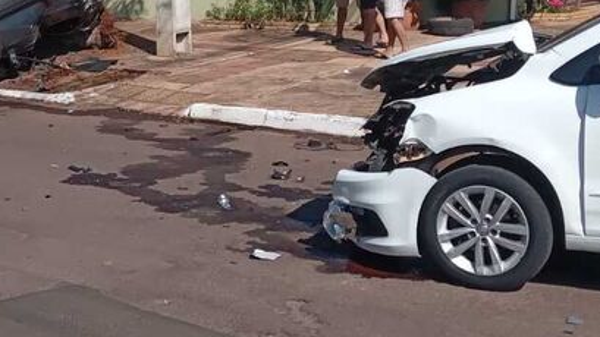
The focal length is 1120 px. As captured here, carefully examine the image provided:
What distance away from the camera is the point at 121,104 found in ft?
39.5

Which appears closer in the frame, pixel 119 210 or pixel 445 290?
pixel 445 290

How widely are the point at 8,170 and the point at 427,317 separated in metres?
4.46

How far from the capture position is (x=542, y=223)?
5.66 m

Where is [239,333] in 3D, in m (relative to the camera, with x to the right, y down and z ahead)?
(-0.28, 0.77, 5.29)

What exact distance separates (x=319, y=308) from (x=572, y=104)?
1.60m

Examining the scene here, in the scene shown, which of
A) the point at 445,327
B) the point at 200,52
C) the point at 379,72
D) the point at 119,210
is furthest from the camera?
the point at 200,52

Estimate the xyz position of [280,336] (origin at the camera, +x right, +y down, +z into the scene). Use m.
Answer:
(-0.09, 0.78, 5.26)

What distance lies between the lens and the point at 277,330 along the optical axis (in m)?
5.34

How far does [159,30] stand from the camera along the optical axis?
14.4m

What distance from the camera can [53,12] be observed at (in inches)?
527

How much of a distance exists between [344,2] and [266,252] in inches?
348

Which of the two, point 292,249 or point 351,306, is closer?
point 351,306

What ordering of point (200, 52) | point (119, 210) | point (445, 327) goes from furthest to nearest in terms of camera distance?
point (200, 52)
point (119, 210)
point (445, 327)

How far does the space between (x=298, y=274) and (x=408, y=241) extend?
0.66m

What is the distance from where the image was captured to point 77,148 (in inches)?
383

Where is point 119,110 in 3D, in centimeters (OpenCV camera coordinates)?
(-192, -62, 1184)

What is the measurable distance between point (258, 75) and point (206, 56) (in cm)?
191

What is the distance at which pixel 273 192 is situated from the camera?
8.14 meters

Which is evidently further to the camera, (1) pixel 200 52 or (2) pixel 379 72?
(1) pixel 200 52

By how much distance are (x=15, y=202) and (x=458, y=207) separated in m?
3.40

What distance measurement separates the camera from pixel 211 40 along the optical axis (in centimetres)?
1637

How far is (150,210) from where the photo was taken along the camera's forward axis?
25.0ft
